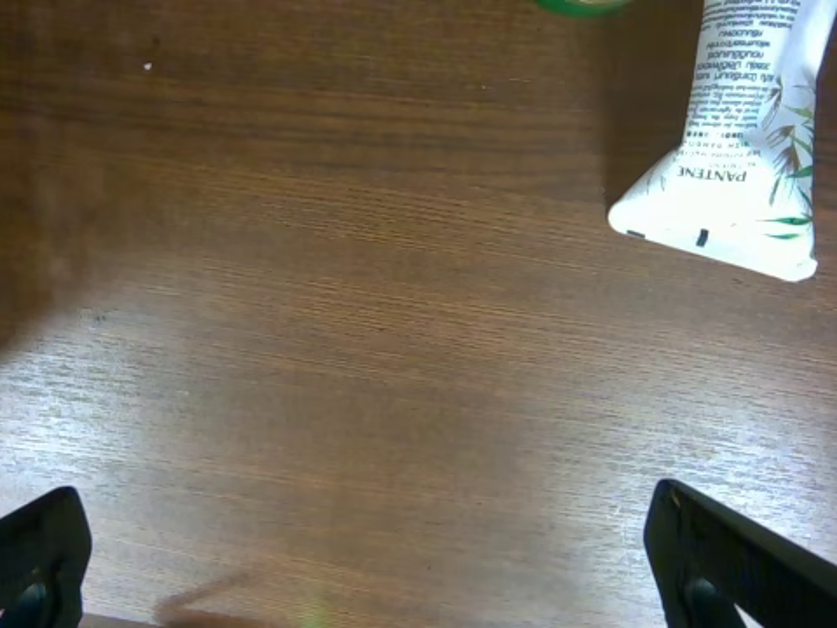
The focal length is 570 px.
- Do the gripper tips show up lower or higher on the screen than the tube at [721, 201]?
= Lower.
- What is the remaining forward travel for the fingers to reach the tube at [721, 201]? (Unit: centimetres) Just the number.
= 13.1
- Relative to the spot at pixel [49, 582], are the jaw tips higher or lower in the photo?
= Higher.
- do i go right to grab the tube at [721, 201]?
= Yes.
